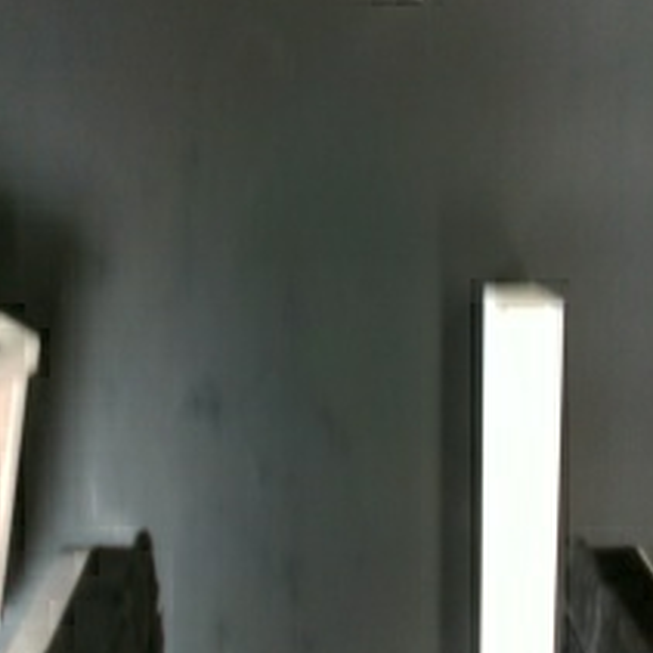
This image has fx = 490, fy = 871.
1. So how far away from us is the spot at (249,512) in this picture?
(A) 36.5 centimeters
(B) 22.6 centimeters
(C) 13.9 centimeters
B
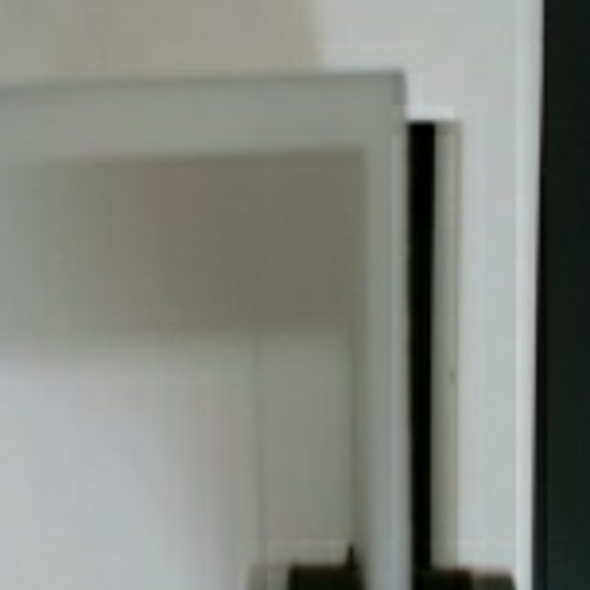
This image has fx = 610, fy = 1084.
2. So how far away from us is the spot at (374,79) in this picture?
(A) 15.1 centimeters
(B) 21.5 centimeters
A
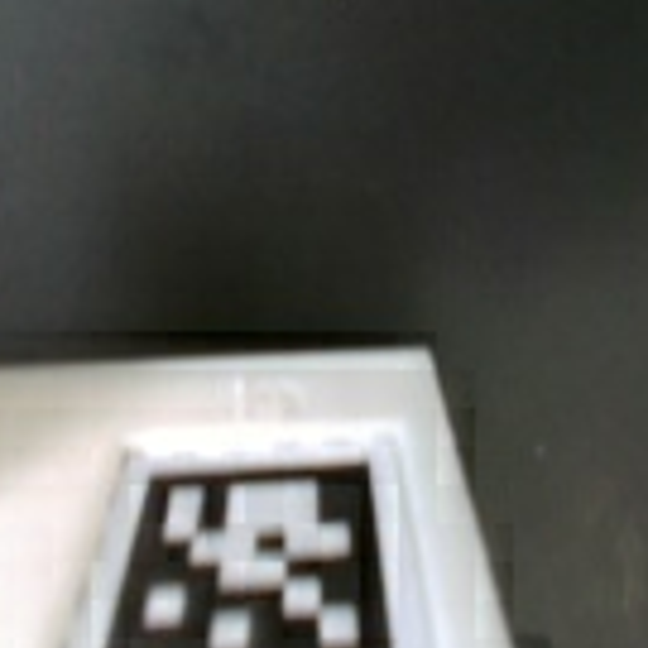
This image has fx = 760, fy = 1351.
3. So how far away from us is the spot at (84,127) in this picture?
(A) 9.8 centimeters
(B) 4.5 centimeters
A
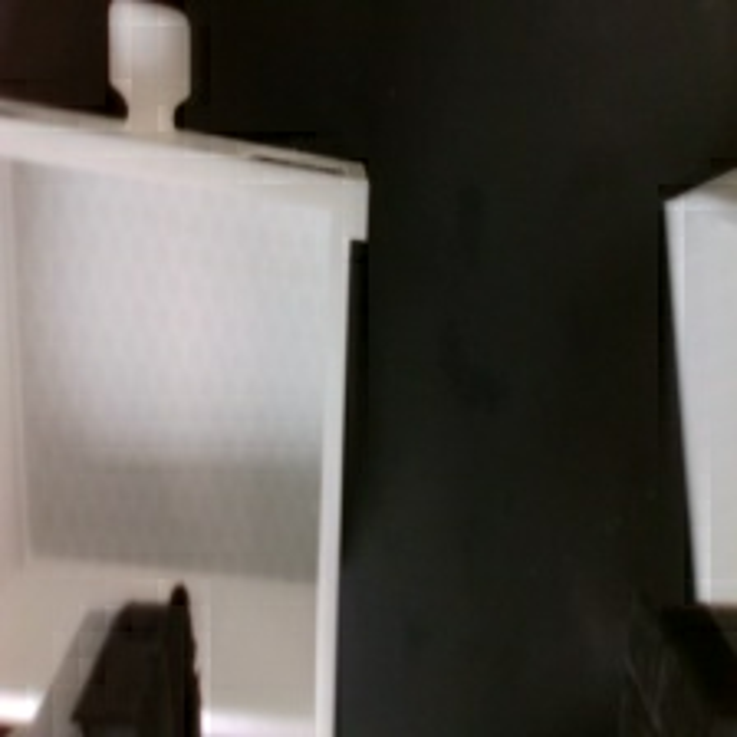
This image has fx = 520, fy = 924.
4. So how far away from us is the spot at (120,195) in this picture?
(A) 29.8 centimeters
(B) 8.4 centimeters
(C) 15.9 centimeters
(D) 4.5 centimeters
C
